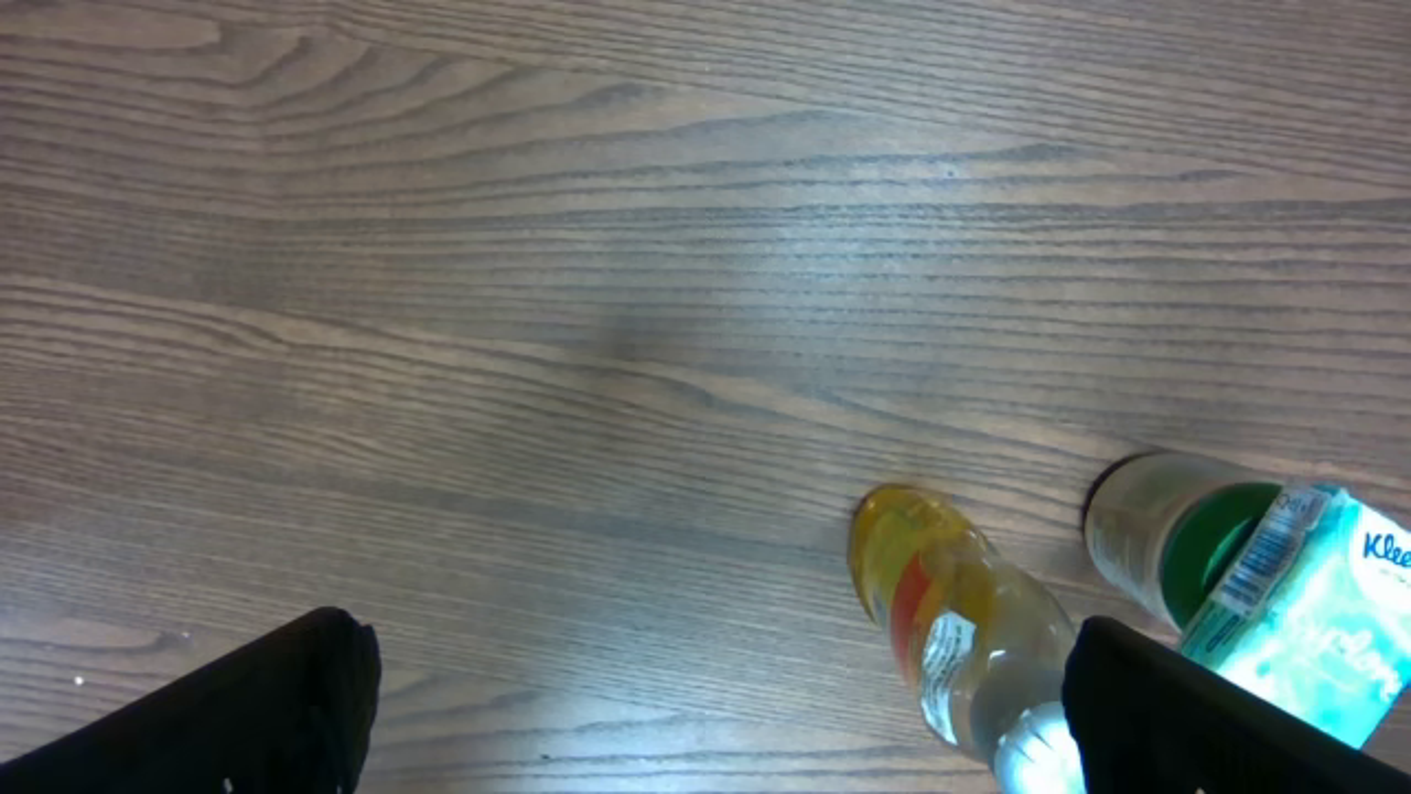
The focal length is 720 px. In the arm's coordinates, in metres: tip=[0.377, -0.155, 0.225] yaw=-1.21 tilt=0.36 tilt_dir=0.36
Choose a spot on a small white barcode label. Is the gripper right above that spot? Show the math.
Small white barcode label: at (1295, 510)
Going straight down, the gripper lands at: (705, 423)
Offset right in the image ≈ 0.185 m
Offset up in the image ≈ -0.011 m
Image right, in the arm's axes = (cos(yaw), sin(yaw)) = (cos(-1.21), sin(-1.21)) = (0.353, -0.936)
Image up, in the arm's axes = (-sin(yaw), cos(yaw)) = (0.936, 0.353)
Move = offset right · image right + offset up · image up = 0.185 · (0.353, -0.936) + (-0.011) · (0.936, 0.353) = (0.055, -0.177) m
New position = tip + move = (0.377, -0.155) + (0.055, -0.177) = (0.432, -0.332) m
Distance to move = √(0.055² + (-0.177)²) = 0.185 m
Lined up (within 0.02 m)? 0.185 ≥ 0.02, so no
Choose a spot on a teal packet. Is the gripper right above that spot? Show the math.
Teal packet: at (1301, 625)
Going straight down, the gripper lands at: (705, 423)
Offset right in the image ≈ 0.182 m
Offset up in the image ≈ -0.044 m
Image right, in the arm's axes = (cos(yaw), sin(yaw)) = (cos(-1.21), sin(-1.21)) = (0.353, -0.936)
Image up, in the arm's axes = (-sin(yaw), cos(yaw)) = (0.936, 0.353)
Move = offset right · image right + offset up · image up = 0.182 · (0.353, -0.936) + (-0.044) · (0.936, 0.353) = (0.023, -0.186) m
New position = tip + move = (0.377, -0.155) + (0.023, -0.186) = (0.400, -0.341) m
Distance to move = √(0.023² + (-0.186)²) = 0.187 m
Lined up (within 0.02 m)? 0.187 ≥ 0.02, so no
